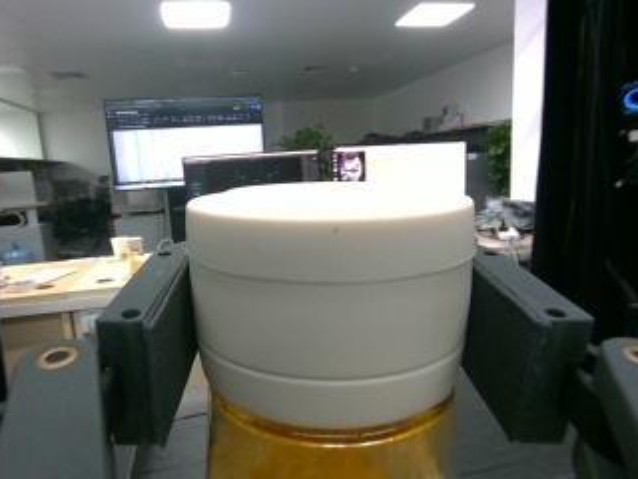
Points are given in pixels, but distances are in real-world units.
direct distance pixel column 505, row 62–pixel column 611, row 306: 3.95 m
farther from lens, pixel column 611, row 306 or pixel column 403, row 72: pixel column 403, row 72
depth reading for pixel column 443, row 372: 0.08 m
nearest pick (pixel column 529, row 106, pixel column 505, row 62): pixel column 529, row 106
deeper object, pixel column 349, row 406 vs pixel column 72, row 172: pixel column 72, row 172
